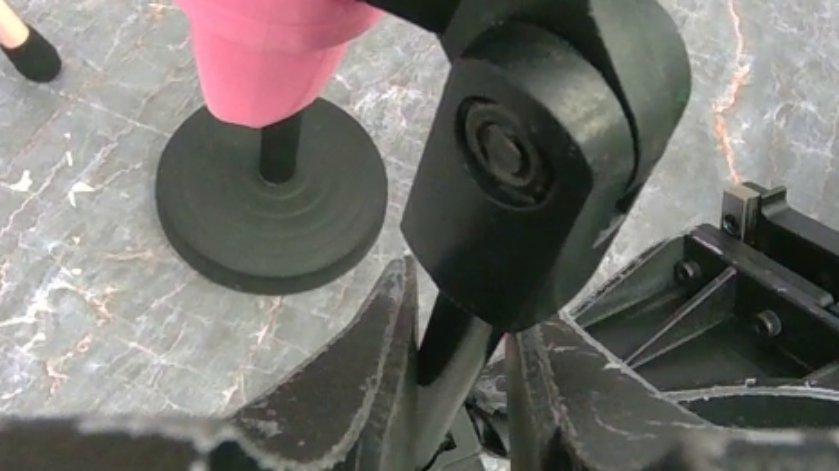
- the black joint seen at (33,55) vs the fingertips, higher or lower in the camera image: Higher
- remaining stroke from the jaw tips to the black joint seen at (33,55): 20.1 cm
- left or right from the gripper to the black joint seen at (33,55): Left
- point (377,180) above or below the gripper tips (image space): Above
